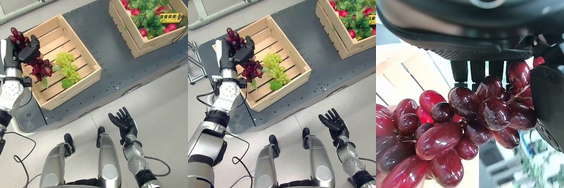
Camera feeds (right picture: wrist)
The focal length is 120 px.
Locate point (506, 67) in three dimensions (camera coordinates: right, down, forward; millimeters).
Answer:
(35, -26, 110)

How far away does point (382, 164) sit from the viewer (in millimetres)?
86

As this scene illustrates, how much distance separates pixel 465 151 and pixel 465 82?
0.242 feet

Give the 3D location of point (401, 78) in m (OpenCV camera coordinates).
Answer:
(-0.195, -0.044, 0.371)

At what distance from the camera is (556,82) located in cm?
5.7

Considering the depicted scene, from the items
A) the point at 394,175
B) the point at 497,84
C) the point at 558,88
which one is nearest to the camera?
the point at 558,88

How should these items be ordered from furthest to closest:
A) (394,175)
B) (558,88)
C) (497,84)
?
(497,84), (394,175), (558,88)

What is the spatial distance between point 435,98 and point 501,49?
0.229 ft

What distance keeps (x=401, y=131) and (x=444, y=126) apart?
40 millimetres

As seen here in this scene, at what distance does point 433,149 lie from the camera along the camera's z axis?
79mm

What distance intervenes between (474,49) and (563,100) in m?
0.055

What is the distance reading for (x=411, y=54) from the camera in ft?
1.164

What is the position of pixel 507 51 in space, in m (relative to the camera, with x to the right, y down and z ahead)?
(0.023, -0.026, 0.071)

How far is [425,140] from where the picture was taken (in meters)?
0.079

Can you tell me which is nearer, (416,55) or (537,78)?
(537,78)

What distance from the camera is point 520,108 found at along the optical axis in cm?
8.4

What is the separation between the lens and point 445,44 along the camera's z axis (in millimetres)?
64

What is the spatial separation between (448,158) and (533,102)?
0.073 m

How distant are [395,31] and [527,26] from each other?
2.47 inches

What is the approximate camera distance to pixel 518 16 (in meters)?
0.049

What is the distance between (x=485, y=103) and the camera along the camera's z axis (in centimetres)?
7.9

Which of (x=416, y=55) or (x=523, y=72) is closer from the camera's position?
(x=523, y=72)

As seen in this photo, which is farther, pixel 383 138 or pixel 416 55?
pixel 416 55
